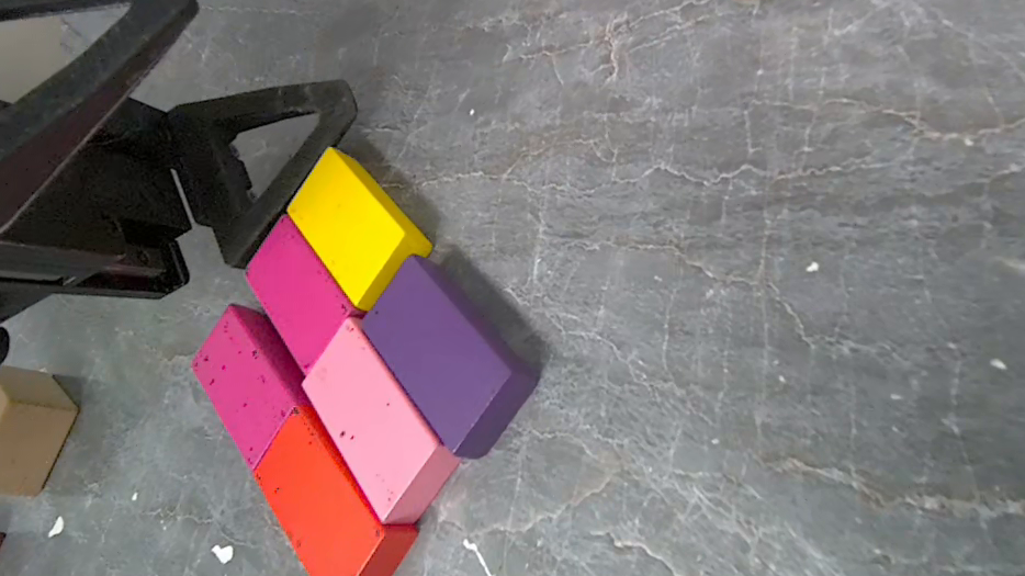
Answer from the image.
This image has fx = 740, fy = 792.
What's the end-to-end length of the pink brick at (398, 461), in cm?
6.1 cm
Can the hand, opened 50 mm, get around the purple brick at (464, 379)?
yes
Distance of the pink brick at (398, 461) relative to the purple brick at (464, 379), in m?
0.031 m
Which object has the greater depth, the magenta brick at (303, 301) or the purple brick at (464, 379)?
the magenta brick
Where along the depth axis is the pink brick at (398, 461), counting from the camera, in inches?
8.7 in
